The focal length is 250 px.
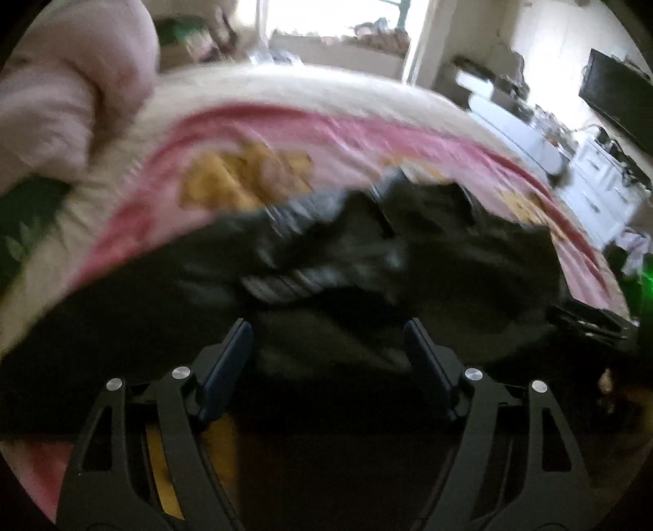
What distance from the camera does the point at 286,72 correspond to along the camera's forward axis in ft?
3.189

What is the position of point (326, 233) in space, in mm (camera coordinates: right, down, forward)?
(0, -26, 245)

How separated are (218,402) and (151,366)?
0.111 meters

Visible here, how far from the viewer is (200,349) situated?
0.488 feet

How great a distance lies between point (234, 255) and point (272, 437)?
0.148 m

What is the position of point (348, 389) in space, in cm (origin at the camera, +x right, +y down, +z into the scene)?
(1.4, 8.1, 14.2)

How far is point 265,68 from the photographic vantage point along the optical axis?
102.5 cm

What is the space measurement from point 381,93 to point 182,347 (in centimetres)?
111.4

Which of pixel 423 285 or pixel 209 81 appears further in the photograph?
pixel 209 81

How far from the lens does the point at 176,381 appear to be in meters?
0.066

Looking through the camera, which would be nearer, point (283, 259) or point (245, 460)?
point (245, 460)

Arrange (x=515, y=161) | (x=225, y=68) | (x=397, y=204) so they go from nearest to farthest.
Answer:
(x=397, y=204), (x=515, y=161), (x=225, y=68)

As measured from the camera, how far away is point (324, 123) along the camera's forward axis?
0.491 m

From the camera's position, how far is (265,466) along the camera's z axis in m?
0.118

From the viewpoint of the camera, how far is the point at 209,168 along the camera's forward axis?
33.0 centimetres

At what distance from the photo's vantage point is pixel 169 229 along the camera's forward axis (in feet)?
0.819

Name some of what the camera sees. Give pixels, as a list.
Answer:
- dark screen [616,94]

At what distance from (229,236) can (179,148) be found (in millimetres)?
285
